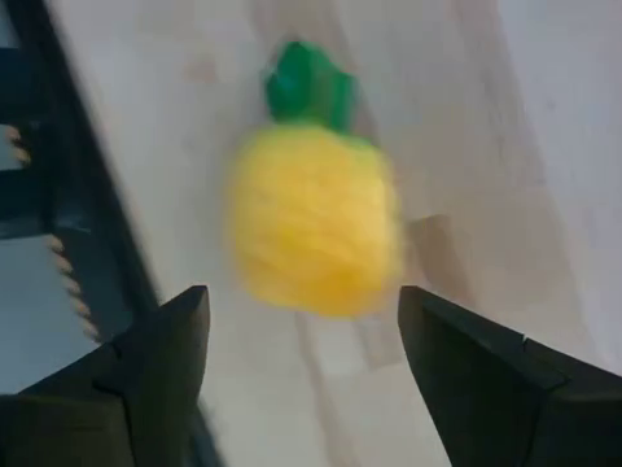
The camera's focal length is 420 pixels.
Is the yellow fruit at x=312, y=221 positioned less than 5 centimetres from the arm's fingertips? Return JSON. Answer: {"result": true}
